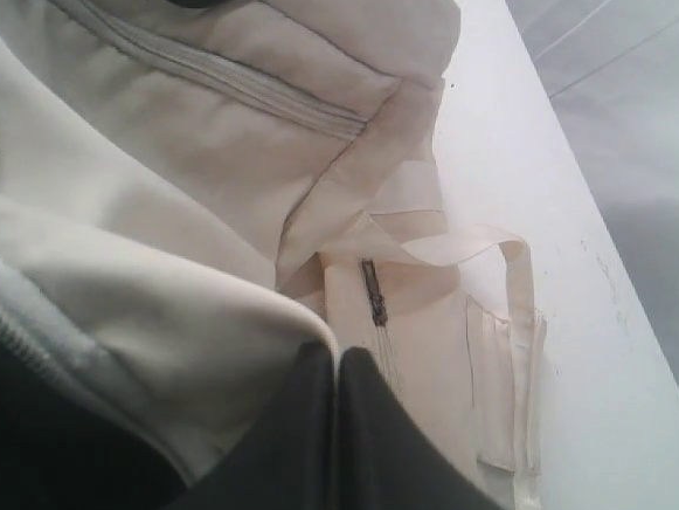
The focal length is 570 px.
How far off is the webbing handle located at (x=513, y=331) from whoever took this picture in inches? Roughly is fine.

17

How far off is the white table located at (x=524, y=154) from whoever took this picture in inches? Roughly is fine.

19

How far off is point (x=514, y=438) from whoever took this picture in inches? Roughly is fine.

15

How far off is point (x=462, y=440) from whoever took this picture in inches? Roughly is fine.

14

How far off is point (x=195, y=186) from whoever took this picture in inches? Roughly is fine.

11

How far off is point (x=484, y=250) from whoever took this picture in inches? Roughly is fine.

17

